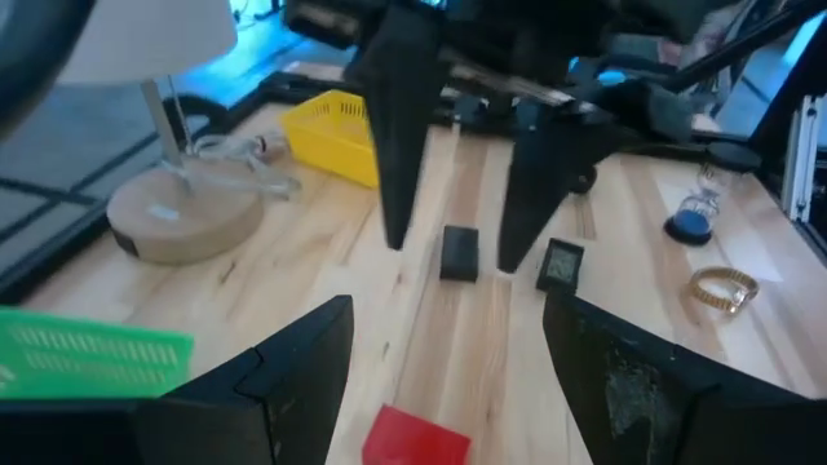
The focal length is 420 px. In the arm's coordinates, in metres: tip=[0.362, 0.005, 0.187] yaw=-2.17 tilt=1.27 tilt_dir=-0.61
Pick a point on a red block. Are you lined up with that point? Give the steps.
Red block: pixel (406, 441)
Going straight down, the gripper lands: below the image
Offset right in the image ~ -0.009 m
Offset up in the image ~ 0.054 m
Image right, in the arm's axes = (cos(yaw), sin(yaw)) = (cos(-2.17), sin(-2.17)) = (-0.564, -0.826)
Image up, in the arm's axes = (-sin(yaw), cos(yaw)) = (0.826, -0.564)
Move = offset right * image right + offset up * image up = -0.009 * (-0.564, -0.826) + 0.054 * (0.826, -0.564) = (0.050, -0.023) m
New position = tip + move = (0.362, 0.005) + (0.050, -0.023) = (0.412, -0.018) m
Length of the move = sqrt(0.050**2 + (-0.023)**2) = 0.055 m
Lined up (within 0.02 m)? 0.055 >= 0.02, so no
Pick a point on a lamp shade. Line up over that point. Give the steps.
Lamp shade: pixel (150, 38)
Going straight down, the gripper lands: below the image
Offset right in the image ~ -0.191 m
Offset up in the image ~ 0.226 m
Image right, in the arm's axes = (cos(yaw), sin(yaw)) = (cos(-2.17), sin(-2.17)) = (-0.564, -0.826)
Image up, in the arm's axes = (-sin(yaw), cos(yaw)) = (0.826, -0.564)
Move = offset right * image right + offset up * image up = -0.191 * (-0.564, -0.826) + 0.226 * (0.826, -0.564) = (0.294, 0.030) m
New position = tip + move = (0.362, 0.005) + (0.294, 0.030) = (0.656, 0.035) m
Length of the move = sqrt(0.294**2 + 0.030**2) = 0.296 m
Already lined up (within 0.02 m)? 0.296 >= 0.02, so no
